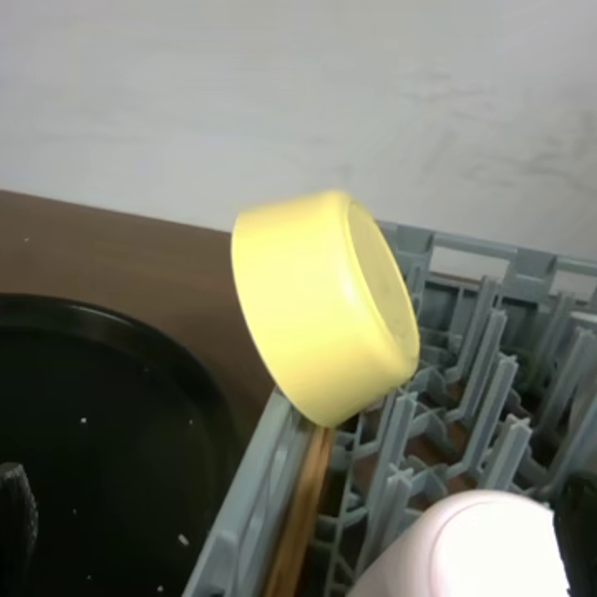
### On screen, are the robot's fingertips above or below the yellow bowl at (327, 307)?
The robot's fingertips appear below the yellow bowl at (327, 307) in the image.

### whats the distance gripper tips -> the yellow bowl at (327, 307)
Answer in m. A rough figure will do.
About 0.11 m from the yellow bowl at (327, 307).

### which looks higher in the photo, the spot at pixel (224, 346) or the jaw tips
The spot at pixel (224, 346) is higher in the photo.

